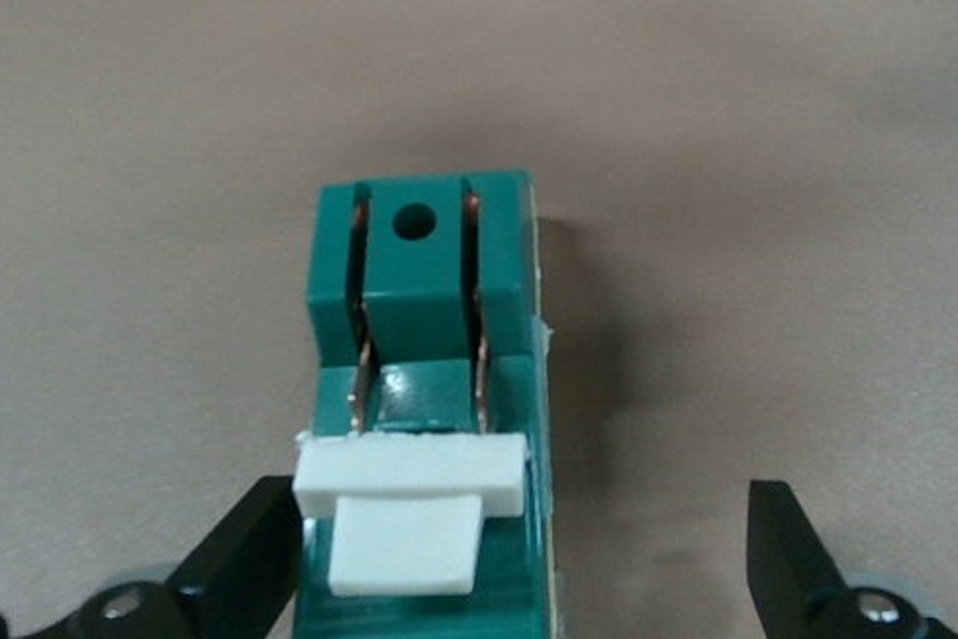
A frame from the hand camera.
### Give me the in-plane correction for aiming the gripper at the switch at (x=420, y=289). [inches]
0.7 left / 2.1 up

